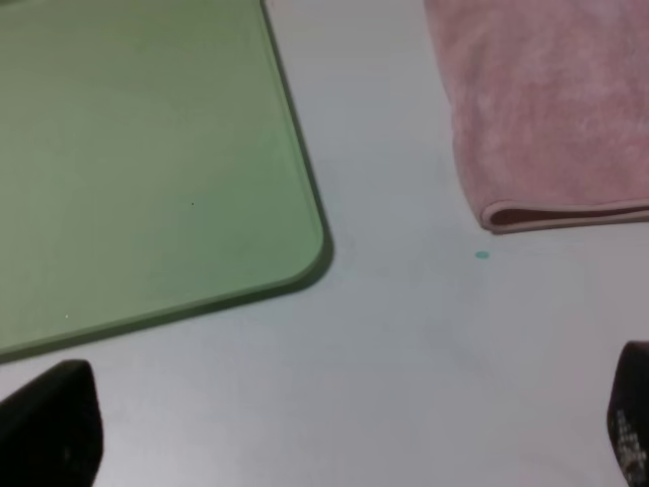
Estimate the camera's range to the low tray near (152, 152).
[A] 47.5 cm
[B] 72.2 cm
A
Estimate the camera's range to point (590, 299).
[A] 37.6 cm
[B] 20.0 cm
A
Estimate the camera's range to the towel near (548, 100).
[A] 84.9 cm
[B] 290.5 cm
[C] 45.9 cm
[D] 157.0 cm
C
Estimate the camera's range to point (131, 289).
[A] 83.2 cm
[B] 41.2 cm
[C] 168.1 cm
B
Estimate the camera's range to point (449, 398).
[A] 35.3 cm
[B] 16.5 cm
A
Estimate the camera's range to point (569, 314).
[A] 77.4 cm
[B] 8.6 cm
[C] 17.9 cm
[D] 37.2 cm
D
